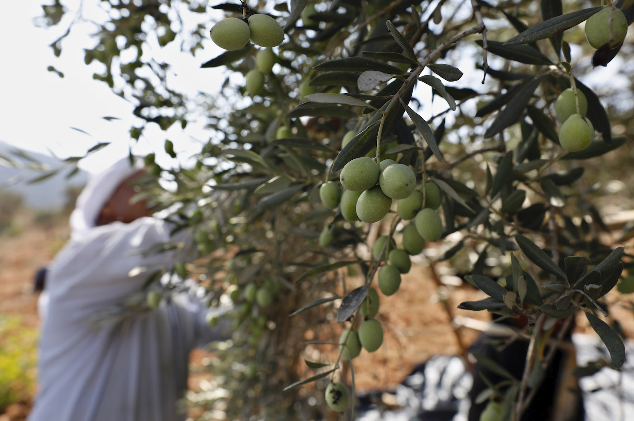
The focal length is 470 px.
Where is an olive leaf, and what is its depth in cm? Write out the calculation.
Location: (552, 26)
Opposite edges: (494, 52), (602, 7)
Apparent size = sqrt((602 - 494)**2 + (52 - 7)**2) = 117 px
Real size ~ 5.5 cm
Distance = focal length * real size / apparent size = 470 * 5.5 / 117 = 22.1 cm
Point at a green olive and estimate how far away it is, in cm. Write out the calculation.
Location: (603, 28)
Opposite edges: (586, 36), (626, 19)
Apparent size = sqrt((626 - 586)**2 + (36 - 19)**2) = 43 px
Real size ~ 2.0 cm
Distance = focal length * real size / apparent size = 470 * 2.0 / 43 = 21.9 cm
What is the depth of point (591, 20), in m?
0.223
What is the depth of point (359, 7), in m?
0.330
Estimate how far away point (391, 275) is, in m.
0.275
